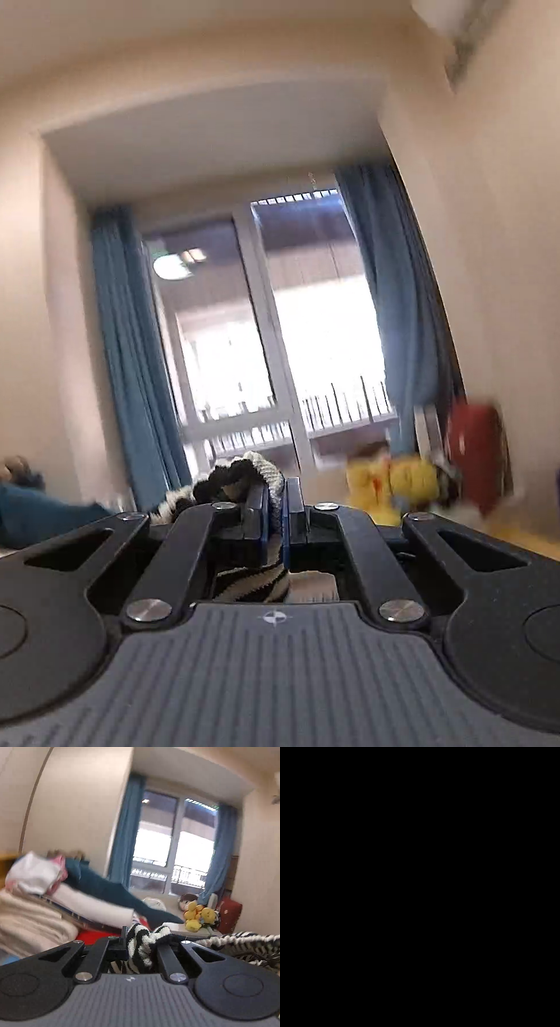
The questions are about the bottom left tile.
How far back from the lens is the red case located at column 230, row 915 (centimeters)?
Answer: approximately 154.6 cm
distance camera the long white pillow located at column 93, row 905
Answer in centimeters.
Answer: approximately 96.4 cm
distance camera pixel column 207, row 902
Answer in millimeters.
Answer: approximately 1965 mm
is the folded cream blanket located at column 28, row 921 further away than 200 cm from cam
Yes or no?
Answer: no
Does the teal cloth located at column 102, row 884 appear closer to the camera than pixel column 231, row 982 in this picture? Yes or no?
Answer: no
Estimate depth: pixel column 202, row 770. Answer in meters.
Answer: approximately 1.409 m
